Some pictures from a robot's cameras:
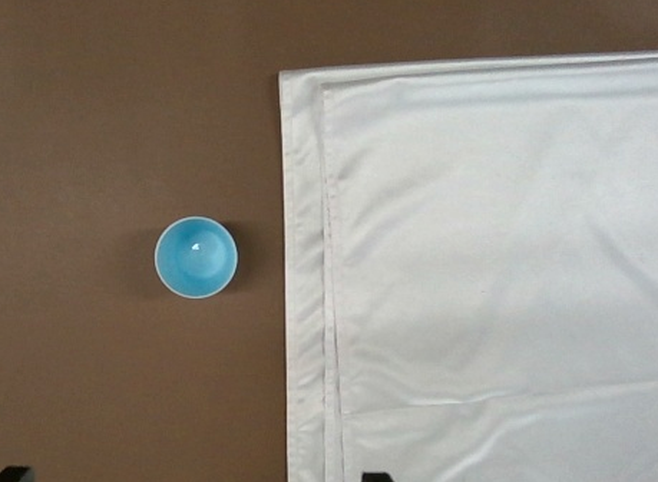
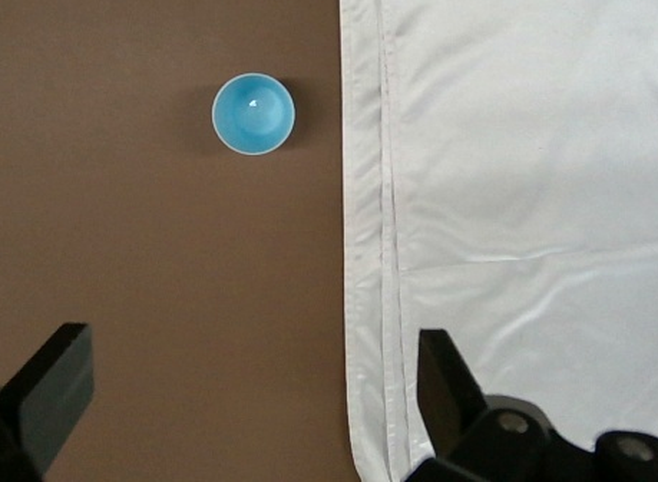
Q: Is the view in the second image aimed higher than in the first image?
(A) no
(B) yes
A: (A)
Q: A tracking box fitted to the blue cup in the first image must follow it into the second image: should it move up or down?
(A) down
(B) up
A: (B)
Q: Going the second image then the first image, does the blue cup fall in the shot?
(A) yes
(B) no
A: (A)
